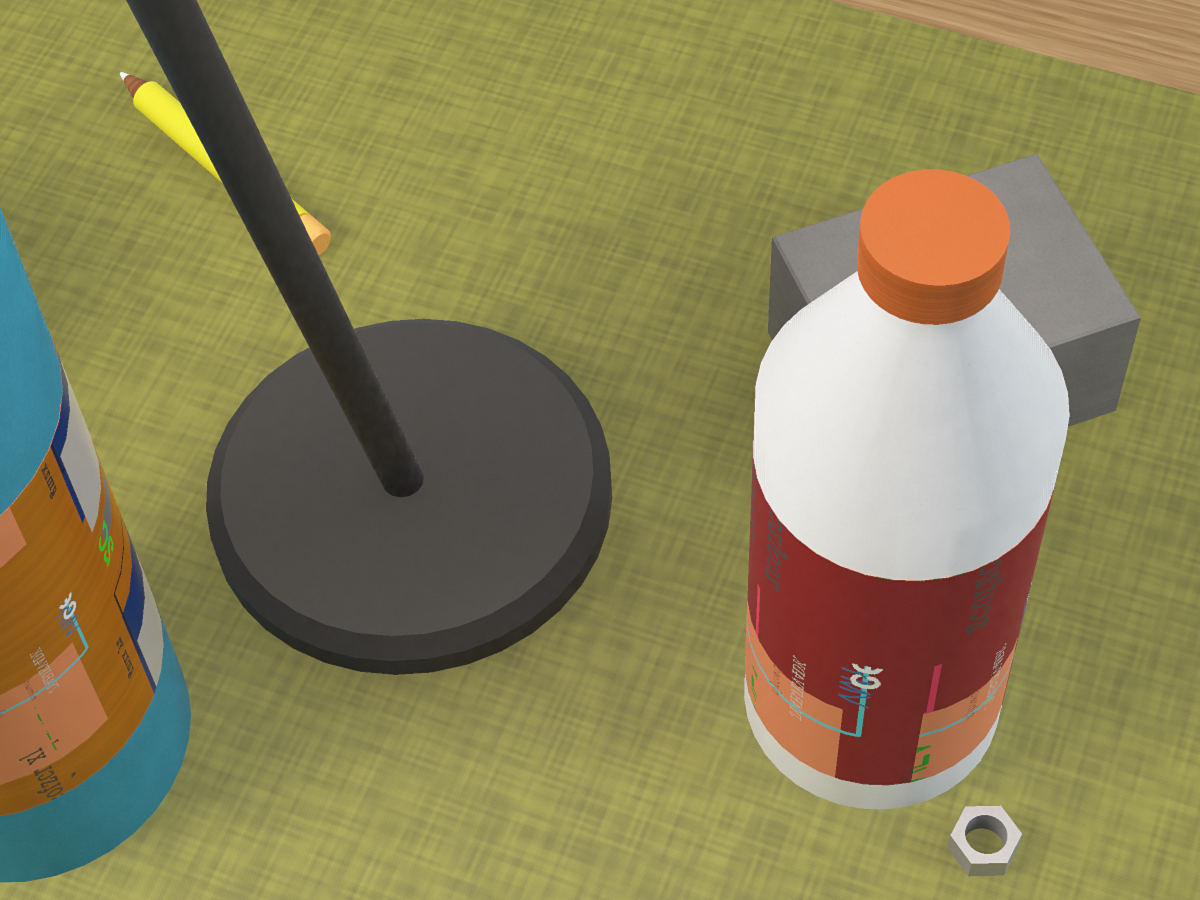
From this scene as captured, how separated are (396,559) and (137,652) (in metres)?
0.089

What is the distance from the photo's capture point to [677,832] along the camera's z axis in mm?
610

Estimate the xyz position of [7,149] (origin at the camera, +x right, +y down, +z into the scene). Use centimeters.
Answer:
(-19.3, -9.8, 75.2)

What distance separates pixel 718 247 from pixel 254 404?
0.154m

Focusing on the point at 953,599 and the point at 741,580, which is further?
the point at 741,580

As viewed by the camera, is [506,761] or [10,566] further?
[506,761]

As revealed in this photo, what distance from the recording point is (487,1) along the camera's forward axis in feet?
2.563

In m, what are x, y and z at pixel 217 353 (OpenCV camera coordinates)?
(-0.117, -0.029, 0.703)

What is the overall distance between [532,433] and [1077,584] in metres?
0.160

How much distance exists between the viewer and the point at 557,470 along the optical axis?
2.144 feet

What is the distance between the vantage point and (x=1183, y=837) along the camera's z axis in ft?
1.984

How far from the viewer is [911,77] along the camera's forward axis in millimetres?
755

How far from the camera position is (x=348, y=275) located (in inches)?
28.27

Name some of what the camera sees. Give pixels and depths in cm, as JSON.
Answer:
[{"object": "nut", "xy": [990, 822], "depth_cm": 60.4}]

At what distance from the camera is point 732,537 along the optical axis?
660 millimetres

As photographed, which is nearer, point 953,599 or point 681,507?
point 953,599

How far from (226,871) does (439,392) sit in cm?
15.1

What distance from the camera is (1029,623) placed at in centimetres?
64.2
